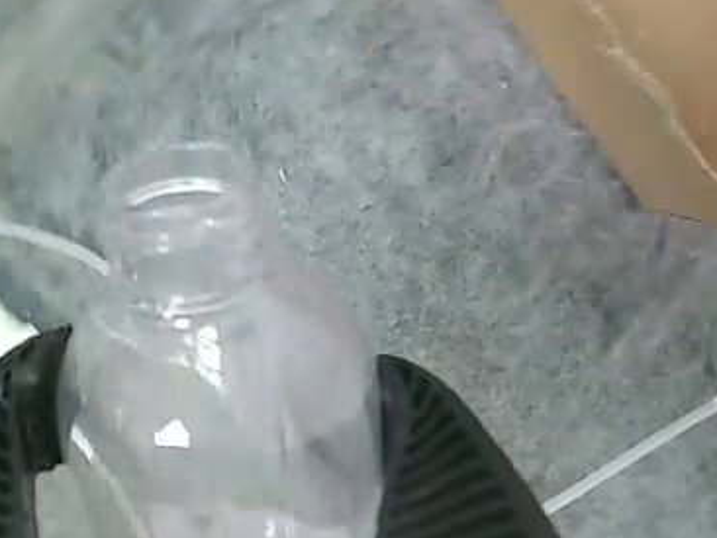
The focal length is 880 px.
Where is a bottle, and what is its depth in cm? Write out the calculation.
Pixel: (173, 405)
Edge pixels: (65, 421), (377, 421)
Apparent size = 377 - 65 = 312 px
Physical size: about 4.2 cm
Distance from the camera = focal length * physical size / apparent size = 880 * 4.2 / 312 = 11.8 cm
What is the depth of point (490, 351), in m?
0.247
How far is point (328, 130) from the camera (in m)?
0.238
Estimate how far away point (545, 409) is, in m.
0.250
